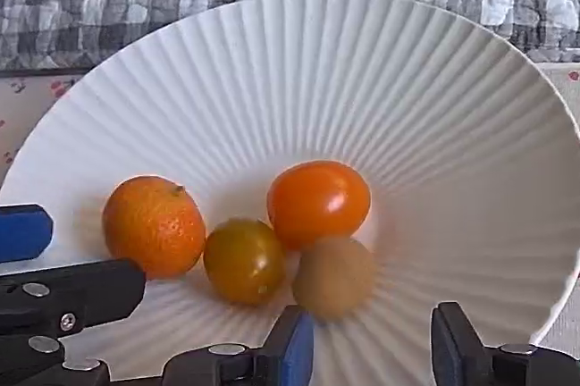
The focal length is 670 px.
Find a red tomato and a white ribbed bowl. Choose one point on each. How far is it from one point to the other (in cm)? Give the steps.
Red tomato: pixel (319, 197), depth ≈ 23.4 cm
White ribbed bowl: pixel (463, 141), depth ≈ 25.2 cm
Difference in the image plane ≈ 5.7 cm
Depth difference = 25.2 - 23.4 = 1.8 cm
Total distance = √(difference in the image plane² + depth difference²) = √(5.7² + 1.8²) = 6.0 cm
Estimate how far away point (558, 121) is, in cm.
23.3
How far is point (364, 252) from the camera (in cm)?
22.6
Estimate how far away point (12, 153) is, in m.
0.314
